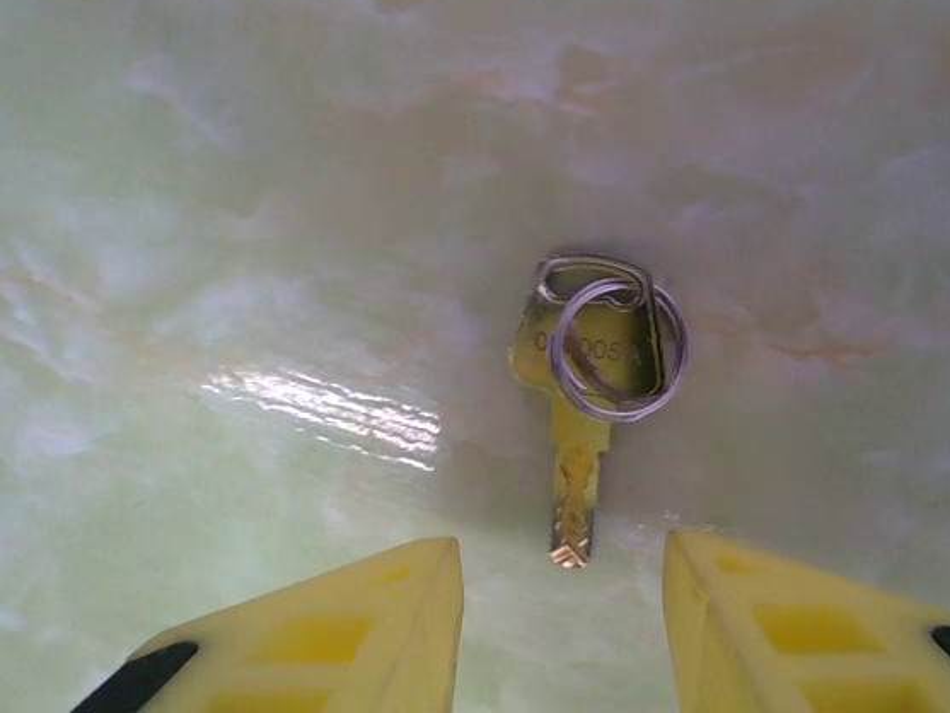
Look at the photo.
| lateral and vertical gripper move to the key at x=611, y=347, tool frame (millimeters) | right 7 and up 24 |
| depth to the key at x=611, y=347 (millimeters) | 101 |
